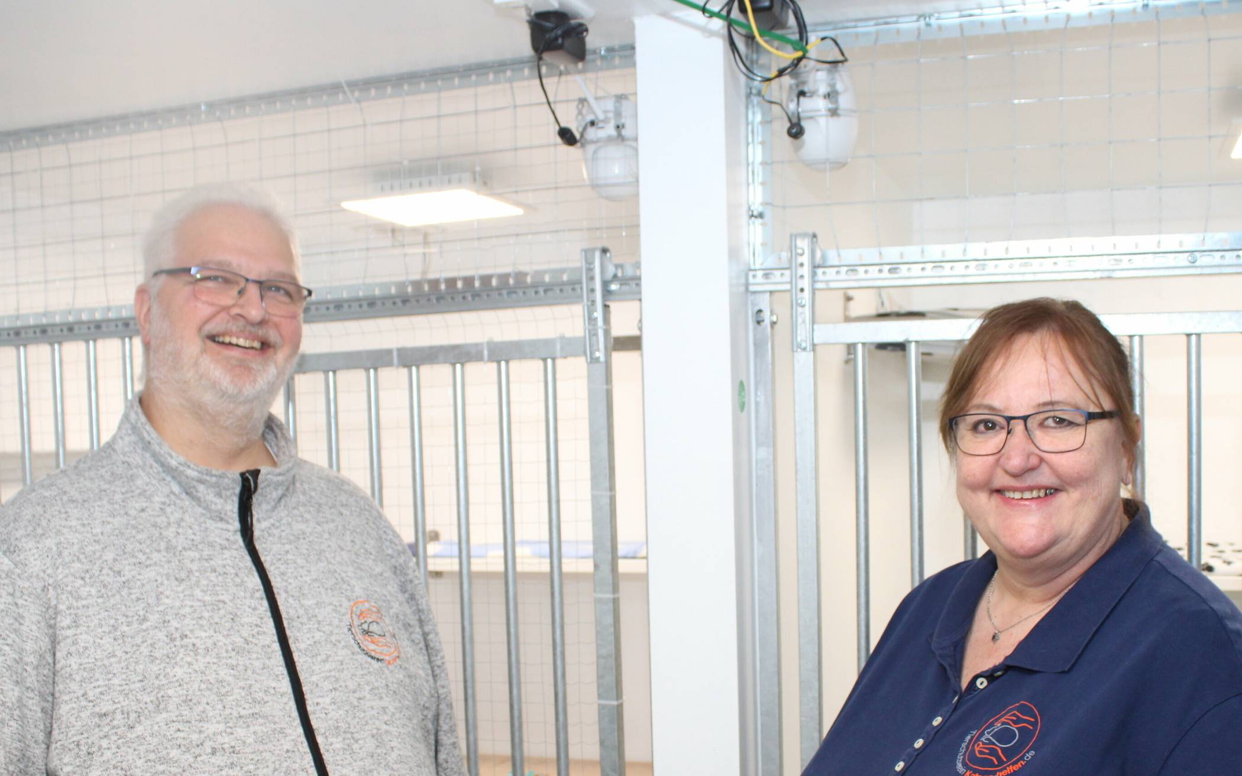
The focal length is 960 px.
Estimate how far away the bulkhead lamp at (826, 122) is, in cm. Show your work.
Edge pixels: (812, 62), (824, 169)
Actual size ≈ 24.5 cm
Apparent size = √((824 − 812)² + (169 − 62)²) = 108 px
Distance from the camera = focal length × actual size / apparent size = 960 × 24.5 / 108 = 217.8 cm
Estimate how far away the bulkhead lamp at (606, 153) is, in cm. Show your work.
Edge pixels: (606, 97), (611, 200)
Actual size ≈ 24.5 cm
Apparent size = √((611 − 606)² + (200 − 97)²) = 103 px
Distance from the camera = focal length × actual size / apparent size = 960 × 24.5 / 103 = 228.3 cm
